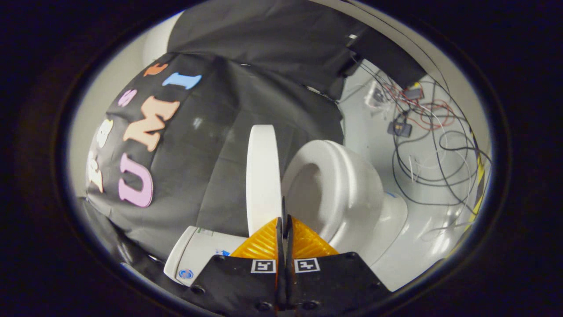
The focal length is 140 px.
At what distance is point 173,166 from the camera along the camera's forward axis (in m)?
0.55

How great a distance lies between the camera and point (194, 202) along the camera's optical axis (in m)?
0.56

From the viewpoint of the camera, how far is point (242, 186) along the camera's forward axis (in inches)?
25.86

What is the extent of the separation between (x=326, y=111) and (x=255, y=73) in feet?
1.84

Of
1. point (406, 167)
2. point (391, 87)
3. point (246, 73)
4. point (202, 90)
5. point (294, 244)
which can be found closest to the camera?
point (294, 244)

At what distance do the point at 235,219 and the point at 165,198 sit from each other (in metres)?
0.39

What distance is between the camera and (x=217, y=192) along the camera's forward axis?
0.61 metres

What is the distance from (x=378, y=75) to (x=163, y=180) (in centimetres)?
125.4

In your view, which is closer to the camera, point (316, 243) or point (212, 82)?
point (316, 243)

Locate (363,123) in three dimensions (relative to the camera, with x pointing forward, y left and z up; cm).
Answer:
(61.1, -38.4, 23.3)

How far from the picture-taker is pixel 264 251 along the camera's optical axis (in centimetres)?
8.8

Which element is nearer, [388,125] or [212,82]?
[388,125]

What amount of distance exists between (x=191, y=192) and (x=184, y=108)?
520mm

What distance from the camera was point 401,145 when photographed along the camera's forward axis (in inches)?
14.55

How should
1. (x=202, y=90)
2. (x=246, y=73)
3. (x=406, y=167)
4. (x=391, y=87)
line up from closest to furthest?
(x=406, y=167) → (x=391, y=87) → (x=202, y=90) → (x=246, y=73)

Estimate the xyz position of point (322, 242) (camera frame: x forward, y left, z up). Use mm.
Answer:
(97, -30, -72)

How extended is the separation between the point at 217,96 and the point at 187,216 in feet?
2.49

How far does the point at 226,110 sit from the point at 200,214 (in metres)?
0.63

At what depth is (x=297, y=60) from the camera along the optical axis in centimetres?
73.2

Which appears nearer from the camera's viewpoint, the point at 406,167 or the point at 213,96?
the point at 406,167

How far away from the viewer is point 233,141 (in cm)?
67.8

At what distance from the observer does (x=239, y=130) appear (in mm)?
698

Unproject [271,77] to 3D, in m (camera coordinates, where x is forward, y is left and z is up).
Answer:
(0.802, 0.095, 0.667)
